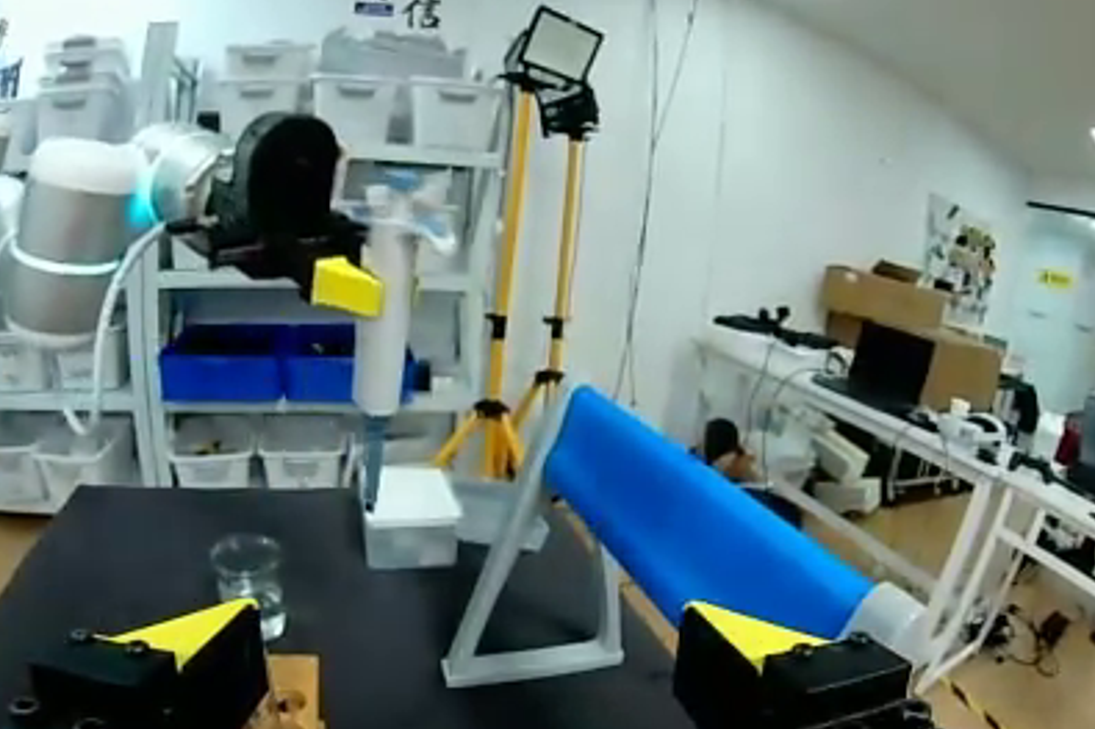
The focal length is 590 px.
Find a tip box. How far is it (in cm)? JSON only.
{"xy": [408, 519], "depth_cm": 61.6}
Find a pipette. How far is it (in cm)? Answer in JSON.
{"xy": [381, 311], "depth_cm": 31.3}
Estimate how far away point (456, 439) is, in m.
1.961
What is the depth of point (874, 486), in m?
2.456
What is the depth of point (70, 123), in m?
1.462
